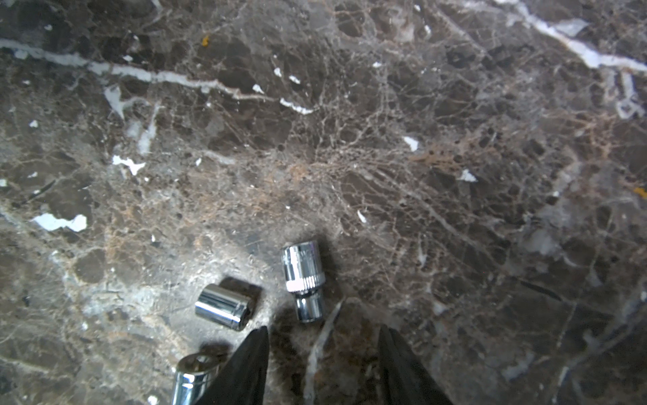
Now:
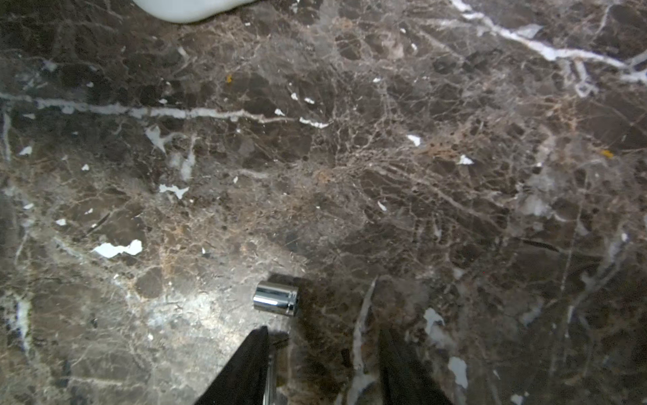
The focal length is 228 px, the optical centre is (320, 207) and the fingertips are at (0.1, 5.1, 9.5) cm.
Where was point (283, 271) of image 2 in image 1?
[239, 275]
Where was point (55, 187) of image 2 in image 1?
out of view
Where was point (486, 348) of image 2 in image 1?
[457, 399]
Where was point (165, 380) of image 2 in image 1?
[95, 376]
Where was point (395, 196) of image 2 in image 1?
[378, 208]
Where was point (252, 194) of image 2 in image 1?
[214, 181]
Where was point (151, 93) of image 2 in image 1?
[115, 47]
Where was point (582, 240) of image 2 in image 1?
[592, 292]
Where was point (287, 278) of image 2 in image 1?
[242, 283]
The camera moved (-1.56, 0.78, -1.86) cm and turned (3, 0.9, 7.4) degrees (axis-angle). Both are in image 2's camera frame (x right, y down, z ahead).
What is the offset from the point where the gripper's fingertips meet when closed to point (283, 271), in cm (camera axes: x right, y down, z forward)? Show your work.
Match in image 1: (239, 275)
Lens distortion: small
With the camera's turn undone = (239, 275) rotated by (-3, -0.9, -7.4) degrees = (244, 299)
Disparity in x = 244 - 283 = -39 px
Pixels from centre = 244 - 320 = -76 px
Depth = (focal length * move right - pixels from centre * move ahead) / disparity = (228 * (-1.56) - (-76) * (-1.86)) / (-39) = (-355.68 - 141.36) / (-39) = -497.04 / (-39) = 12.7 cm
Right of the camera: about -2.0 cm
Down from the camera: about 3.3 cm
From the fingertips = (right, down, depth) - fingertips = (-2.0, 3.3, 12.7) - (0.1, 5.1, 9.5) = (-2.1, -1.8, 3.2) cm
Is that point where the fingertips would close? no
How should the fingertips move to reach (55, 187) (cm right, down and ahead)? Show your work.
Match in image 1: out of view, so can't triangulate
Estimated depth: about 14.0 cm
Right of the camera = (x - centre x) * depth / focal length = (55 - 320) * 14.0 / 228 = -16.3 cm
Down from the camera = (y - centre y) * depth / focal length = (187 - 207) * 14.0 / 228 = -1.2 cm
From the fingertips = (right, down, depth) - fingertips = (-16.3, -1.2, 14.0) - (0.1, 5.1, 9.5) = (-16.4, -6.3, 4.5) cm
Is that point where the fingertips would close? no
